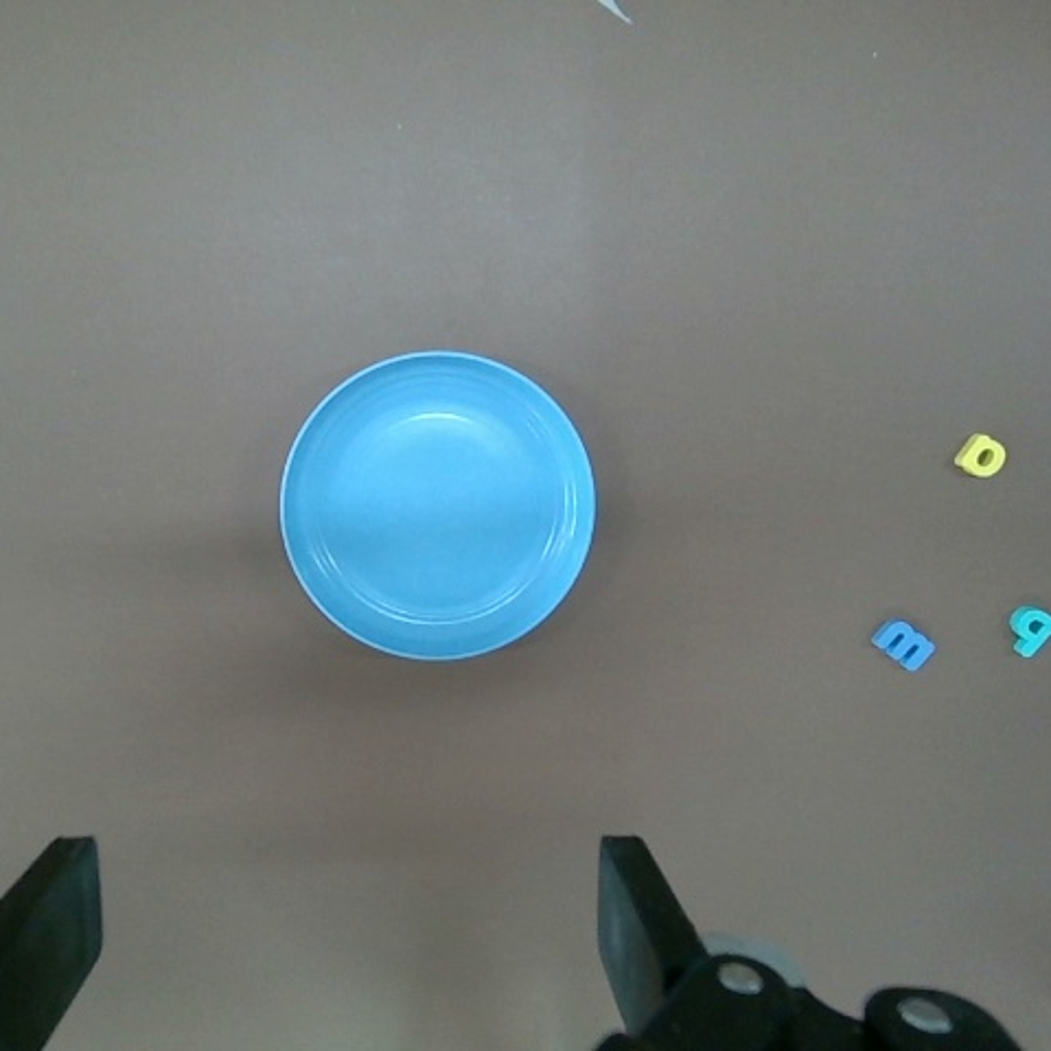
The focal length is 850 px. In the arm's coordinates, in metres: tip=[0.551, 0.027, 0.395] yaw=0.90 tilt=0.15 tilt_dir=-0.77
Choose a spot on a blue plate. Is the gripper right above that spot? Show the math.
Blue plate: pixel (436, 504)
Where the gripper would land: (397, 485)
Error right in the picture ≈ 0.025 m
Error up in the picture ≈ -0.014 m
Picture right, in the arm's axes = (cos(yaw), sin(yaw)) = (cos(0.90), sin(0.90)) = (0.622, 0.783)
Picture up, in the arm's axes = (-sin(yaw), cos(yaw)) = (-0.783, 0.622)
Move = error right × picture right + error up × picture up = 0.025 × (0.622, 0.783) + (-0.014) × (-0.783, 0.622) = (0.027, 0.011) m
Goal = tip + move = (0.551, 0.027) + (0.027, 0.011) = (0.578, 0.038) m
Distance to move = √(0.027² + 0.011²) = 0.029 m
Lined up (within 0.02 m)? 0.029 ≥ 0.02, so no
